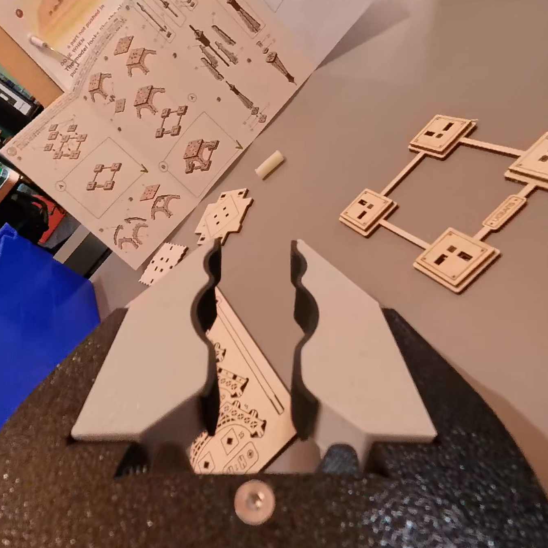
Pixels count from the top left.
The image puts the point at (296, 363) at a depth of 0.08 meters.
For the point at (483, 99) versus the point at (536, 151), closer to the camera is the point at (536, 151).
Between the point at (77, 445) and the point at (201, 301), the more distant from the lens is the point at (201, 301).
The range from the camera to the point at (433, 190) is 0.18 meters.
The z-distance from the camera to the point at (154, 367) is 0.07 meters.
